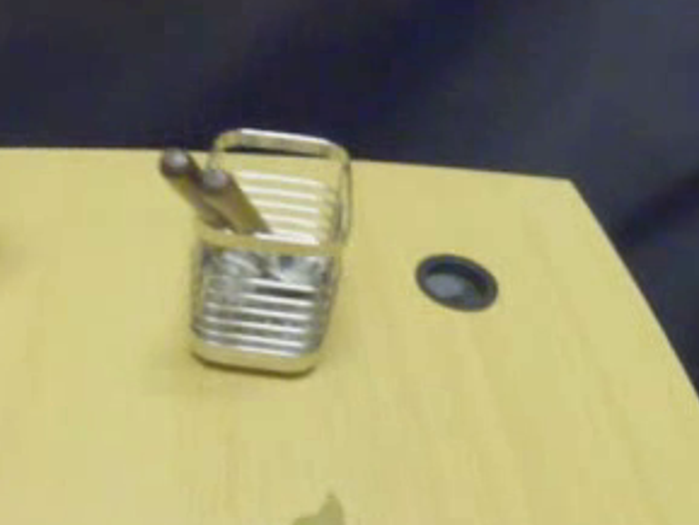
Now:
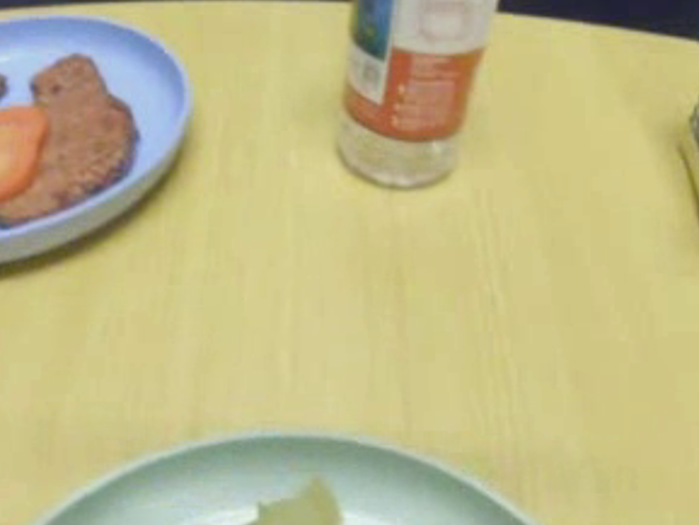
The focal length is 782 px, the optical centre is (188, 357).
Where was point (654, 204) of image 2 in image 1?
[148, 325]
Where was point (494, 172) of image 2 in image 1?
[6, 302]
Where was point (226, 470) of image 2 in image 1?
out of view
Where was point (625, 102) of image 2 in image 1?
[191, 225]
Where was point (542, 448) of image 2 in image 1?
out of view
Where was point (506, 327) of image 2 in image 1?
out of view
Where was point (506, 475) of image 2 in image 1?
out of view
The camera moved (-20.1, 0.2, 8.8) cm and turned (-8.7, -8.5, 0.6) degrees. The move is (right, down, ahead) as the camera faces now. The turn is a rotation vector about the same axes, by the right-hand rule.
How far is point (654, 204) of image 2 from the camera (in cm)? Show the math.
In image 1: (148, 325)
Lens distortion: too large to triangulate
Depth ≈ 36.0 cm
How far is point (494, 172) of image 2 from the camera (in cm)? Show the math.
In image 1: (6, 302)
Lens distortion: too large to triangulate
Depth ≈ 37.9 cm
